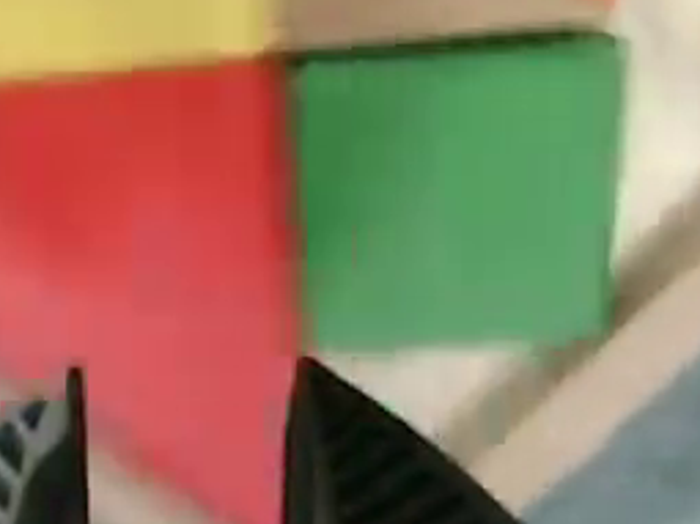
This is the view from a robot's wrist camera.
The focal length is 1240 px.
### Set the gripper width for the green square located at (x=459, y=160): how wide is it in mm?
35 mm

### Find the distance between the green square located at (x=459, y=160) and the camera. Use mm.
138 mm

